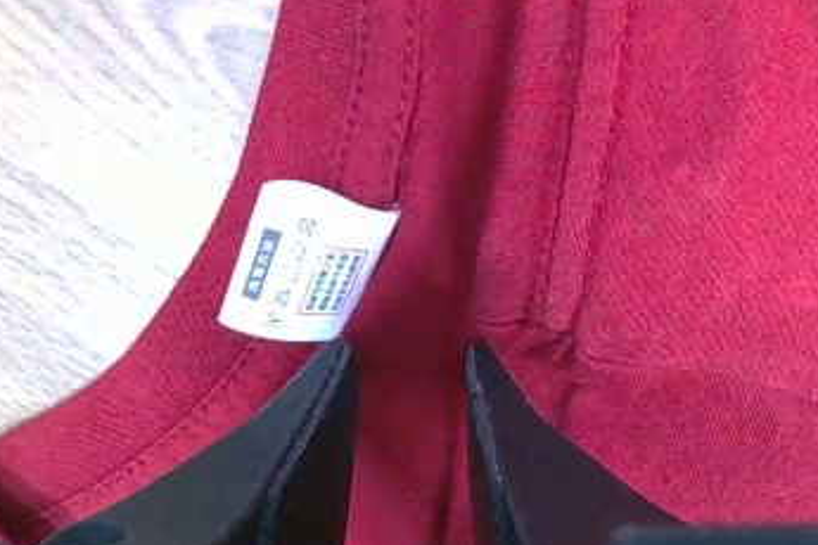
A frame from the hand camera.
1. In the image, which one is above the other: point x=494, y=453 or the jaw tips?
the jaw tips
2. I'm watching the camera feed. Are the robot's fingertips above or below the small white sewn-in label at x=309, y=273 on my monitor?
below
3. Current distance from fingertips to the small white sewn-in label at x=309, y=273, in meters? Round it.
around 0.02 meters
